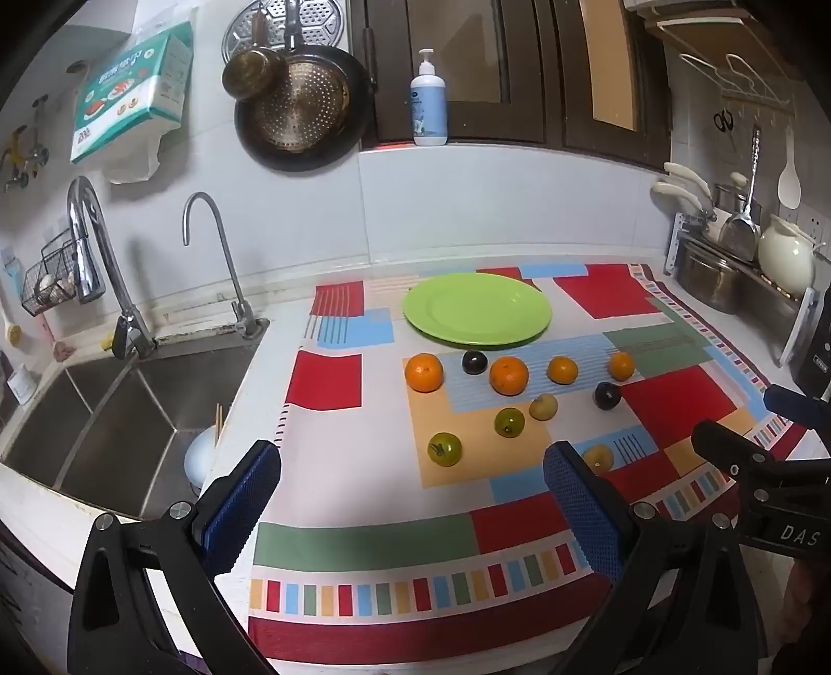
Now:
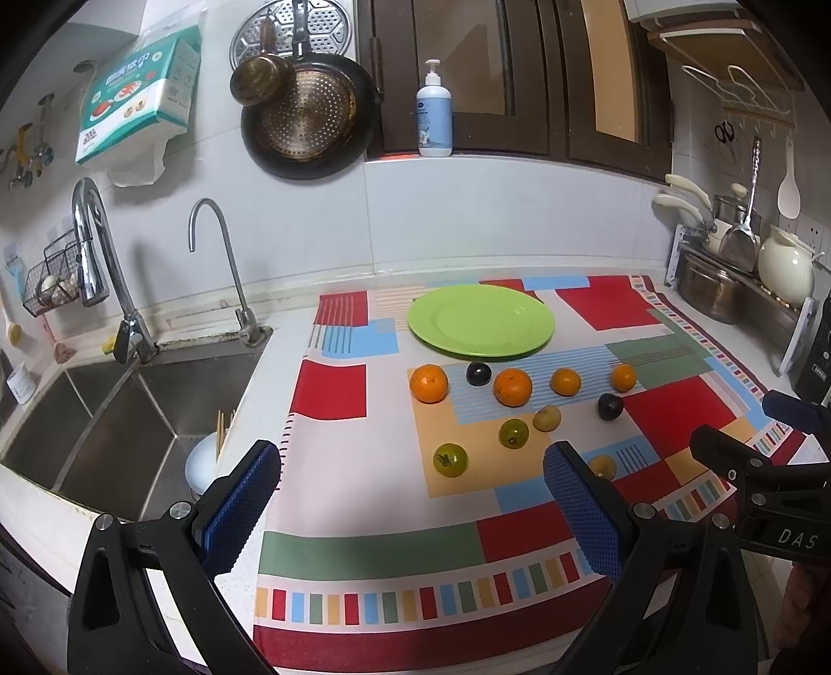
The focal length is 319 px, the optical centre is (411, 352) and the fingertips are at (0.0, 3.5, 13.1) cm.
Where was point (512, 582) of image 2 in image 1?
[507, 574]
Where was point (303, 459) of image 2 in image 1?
[298, 451]
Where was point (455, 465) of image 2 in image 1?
[450, 454]
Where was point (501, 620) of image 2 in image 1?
[496, 613]
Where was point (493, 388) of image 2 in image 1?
[489, 376]
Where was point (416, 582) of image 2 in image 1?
[410, 573]
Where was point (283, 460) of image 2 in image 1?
[281, 457]
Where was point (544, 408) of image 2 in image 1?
[540, 397]
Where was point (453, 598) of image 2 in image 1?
[447, 590]
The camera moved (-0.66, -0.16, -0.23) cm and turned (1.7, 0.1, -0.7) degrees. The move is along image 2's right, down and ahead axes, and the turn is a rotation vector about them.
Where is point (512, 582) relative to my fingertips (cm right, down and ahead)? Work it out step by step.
In image 1: (507, 574)
Lens distortion: too large to triangulate
Estimated depth ≈ 17.3 cm
Right of the camera ≈ 7.1 cm
Down from the camera ≈ 16.2 cm
Offset = (right, down, depth) - fingertips = (7.1, 16.2, 17.3) - (0.0, 3.5, 13.1) = (7.1, 12.7, 4.2) cm
If I closed now, would that point be between the fingertips? no
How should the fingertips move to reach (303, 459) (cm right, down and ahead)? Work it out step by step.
In image 1: (298, 451)
Lens distortion: small
Without the rotation = (298, 451) rotated by (-1.7, -0.1, 0.7) degrees = (295, 460)
Disparity in x = 295 - 303 = -8 px, too small to triangulate
Estimated depth ≈ 27.4 cm
Right of the camera ≈ -10.1 cm
Down from the camera ≈ 10.0 cm
Offset = (right, down, depth) - fingertips = (-10.1, 10.0, 27.4) - (0.0, 3.5, 13.1) = (-10.1, 6.5, 14.3) cm
If I closed now, would that point be between the fingertips? no
